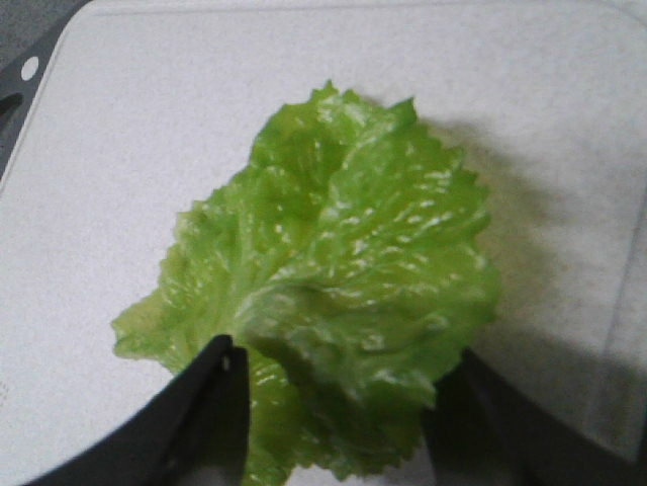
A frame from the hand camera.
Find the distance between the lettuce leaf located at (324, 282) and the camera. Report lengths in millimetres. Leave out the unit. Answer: 120
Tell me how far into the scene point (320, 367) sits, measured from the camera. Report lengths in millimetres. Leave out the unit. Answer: 108
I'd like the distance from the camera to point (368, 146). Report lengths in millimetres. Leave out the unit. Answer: 134
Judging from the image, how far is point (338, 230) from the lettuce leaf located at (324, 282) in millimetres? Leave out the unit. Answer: 14
